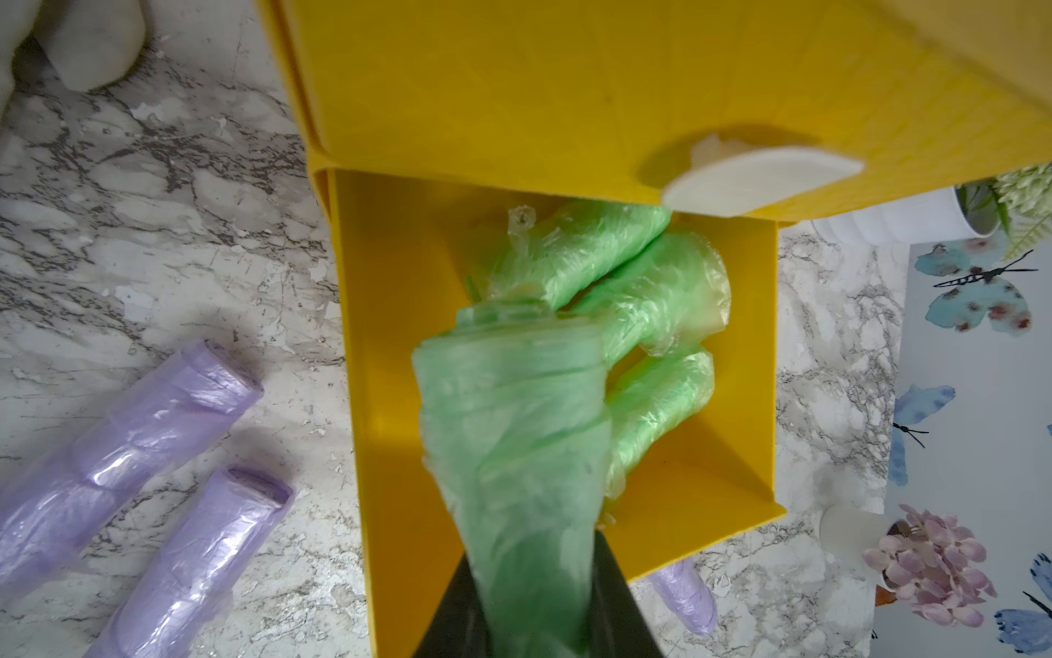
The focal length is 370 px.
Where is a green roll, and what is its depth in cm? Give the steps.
Location: (663, 302)
Edges: (632, 260), (683, 343)
Apparent size = √((683 - 632)² + (343 - 260)²) = 97 px
Physical size ≈ 4.6 cm
Depth = focal length × physical size / apparent size = 370 × 4.6 / 97 = 17.5 cm
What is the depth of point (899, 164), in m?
0.090
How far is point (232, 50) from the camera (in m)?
0.201
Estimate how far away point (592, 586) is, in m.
0.070
